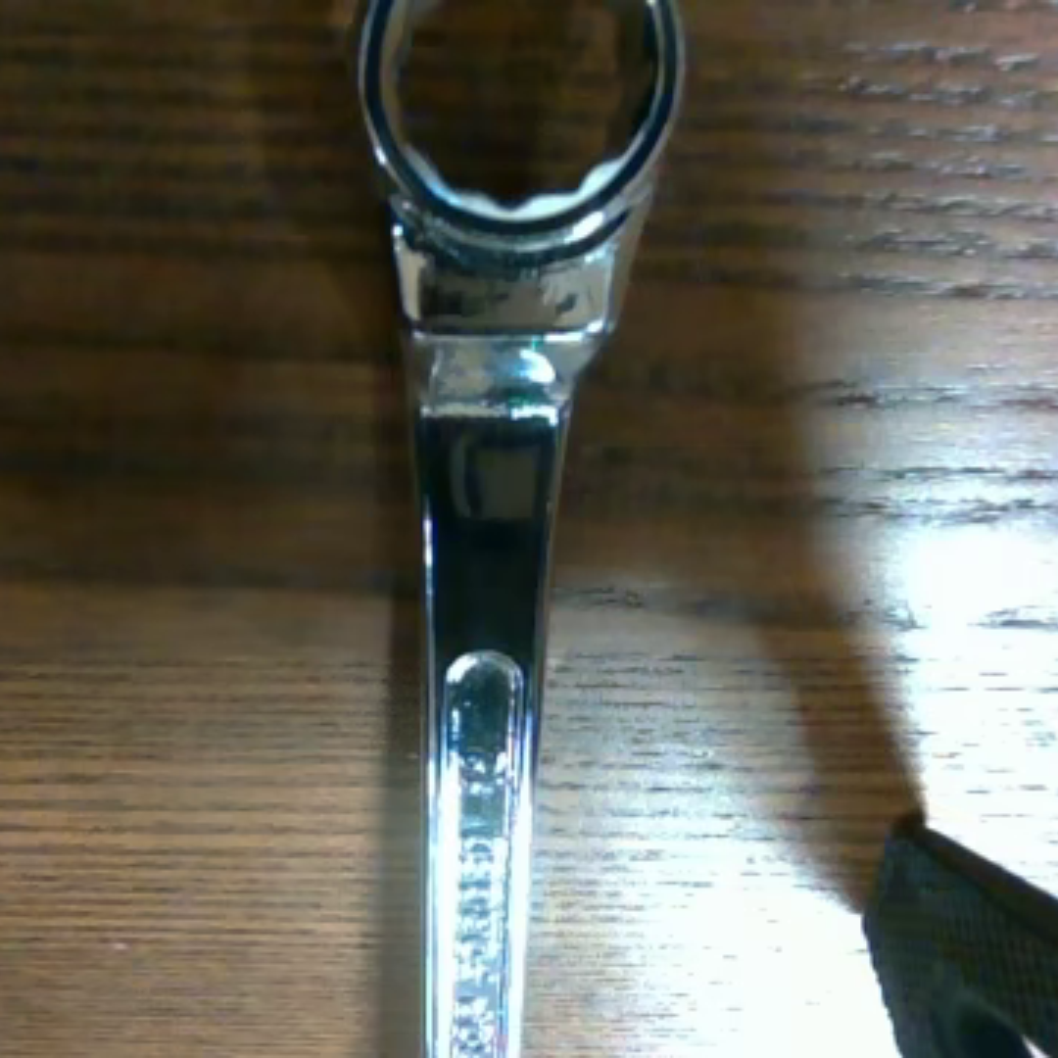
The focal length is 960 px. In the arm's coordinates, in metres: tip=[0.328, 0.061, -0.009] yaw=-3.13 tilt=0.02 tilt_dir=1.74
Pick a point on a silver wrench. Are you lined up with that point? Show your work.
Silver wrench: pixel (509, 268)
Spot straight below the gripper: (403, 857)
Error right in the picture ~ 0.007 m
Error up in the picture ~ 0.060 m
Picture right, in the arm's axes = (cos(yaw), sin(yaw)) = (cos(-3.13), sin(-3.13)) = (-1.000, -0.012)
Picture up, in the arm's axes = (-sin(yaw), cos(yaw)) = (0.012, -1.000)
Move = error right * picture right + error up * picture up = 0.007 * (-1.000, -0.012) + 0.060 * (0.012, -1.000) = (-0.006, -0.060) m
New position = tip + move = (0.328, 0.061) + (-0.006, -0.060) = (0.322, 0.001) m
Distance to move = sqrt((-0.006)**2 + (-0.060)**2) = 0.060 m
Lined up (within 0.02 m)? 0.060 >= 0.02, so no
